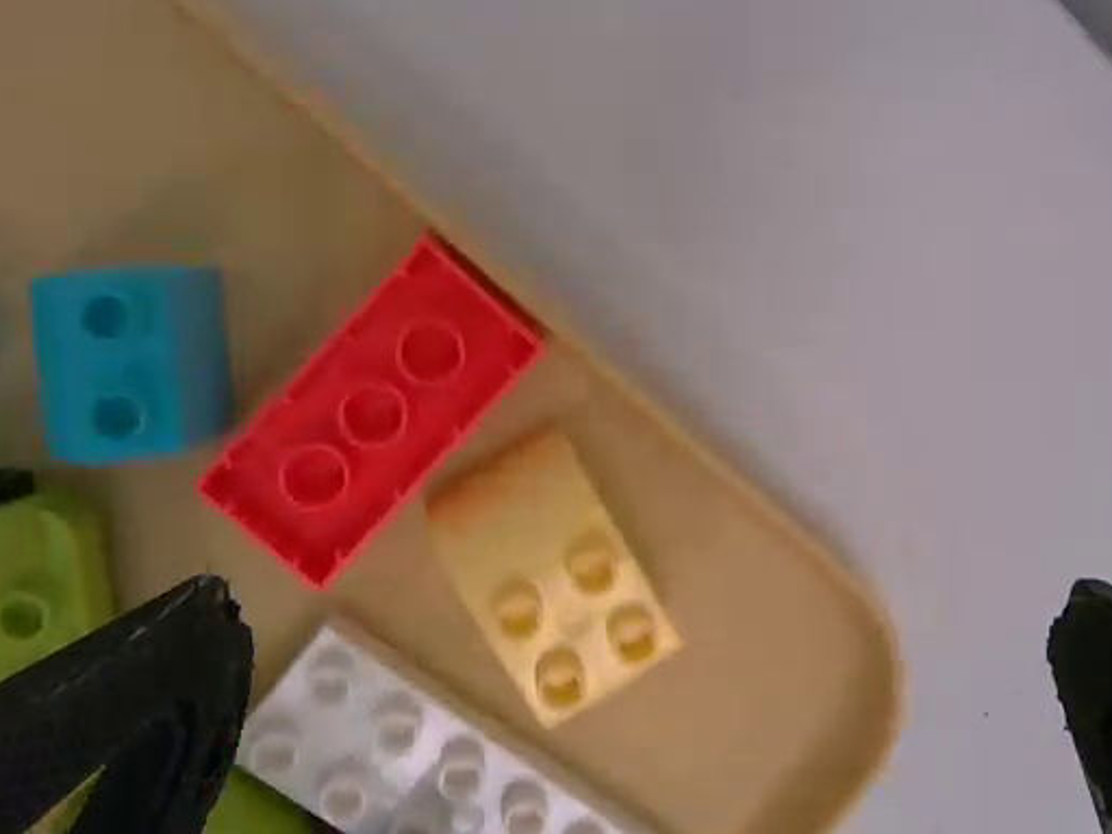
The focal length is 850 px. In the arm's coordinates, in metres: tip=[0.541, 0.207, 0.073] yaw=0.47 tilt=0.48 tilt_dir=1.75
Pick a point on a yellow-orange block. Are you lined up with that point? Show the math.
Yellow-orange block: at (554, 580)
Where the gripper would land: (588, 492)
Offset right in the image: about -0.007 m
Offset up in the image: about -0.018 m
Image right, in the arm's axes = (cos(yaw), sin(yaw)) = (cos(0.47), sin(0.47)) = (0.892, 0.453)
Image up, in the arm's axes = (-sin(yaw), cos(yaw)) = (-0.453, 0.892)
Move = offset right * image right + offset up * image up = -0.007 * (0.892, 0.453) + (-0.018) * (-0.453, 0.892) = (0.002, -0.019) m
Goal = tip + move = (0.541, 0.207) + (0.002, -0.019) = (0.543, 0.188) m
Distance to move = sqrt(0.002^2 + (-0.019)^2) = 0.019 m
Lined up (within 0.02 m)? 0.019 < 0.02, so yes
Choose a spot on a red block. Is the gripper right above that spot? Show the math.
Red block: at (374, 411)
Where the gripper would land: (588, 492)
Offset right in the image: about -0.043 m
Offset up in the image: about 0.017 m
Image right, in the arm's axes = (cos(yaw), sin(yaw)) = (cos(0.47), sin(0.47)) = (0.892, 0.453)
Image up, in the arm's axes = (-sin(yaw), cos(yaw)) = (-0.453, 0.892)
Move = offset right * image right + offset up * image up = -0.043 * (0.892, 0.453) + 0.017 * (-0.453, 0.892) = (-0.046, -0.004) m
Goal = tip + move = (0.541, 0.207) + (-0.046, -0.004) = (0.495, 0.203) m
Distance to move = sqrt((-0.046)^2 + (-0.004)^2) = 0.046 m
Lined up (within 0.02 m)? 0.046 >= 0.02, so no
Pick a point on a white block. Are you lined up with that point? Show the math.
White block: at (418, 748)
Where the gripper would land: (588, 492)
Offset right in the image: about -0.035 m
Offset up in the image: about -0.053 m
Image right, in the arm's axes = (cos(yaw), sin(yaw)) = (cos(0.47), sin(0.47)) = (0.892, 0.453)
Image up, in the arm's axes = (-sin(yaw), cos(yaw)) = (-0.453, 0.892)
Move = offset right * image right + offset up * image up = -0.035 * (0.892, 0.453) + (-0.053) * (-0.453, 0.892) = (-0.007, -0.063) m
Goal = tip + move = (0.541, 0.207) + (-0.007, -0.063) = (0.534, 0.144) m
Distance to move = sqrt((-0.007)^2 + (-0.063)^2) = 0.063 m
Lined up (within 0.02 m)? 0.063 >= 0.02, so no
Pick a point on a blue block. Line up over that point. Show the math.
Blue block: at (131, 361)
Where the gripper would land: (588, 492)
Offset right in the image: about -0.080 m
Offset up in the image: about 0.027 m
Image right, in the arm's axes = (cos(yaw), sin(yaw)) = (cos(0.47), sin(0.47)) = (0.892, 0.453)
Image up, in the arm's axes = (-sin(yaw), cos(yaw)) = (-0.453, 0.892)
Move = offset right * image right + offset up * image up = -0.080 * (0.892, 0.453) + 0.027 * (-0.453, 0.892) = (-0.084, -0.012) m
Goal = tip + move = (0.541, 0.207) + (-0.084, -0.012) = (0.457, 0.195) m
Distance to move = sqrt((-0.084)^2 + (-0.012)^2) = 0.085 m
Lined up already (within 0.02 m)? 0.085 >= 0.02, so no
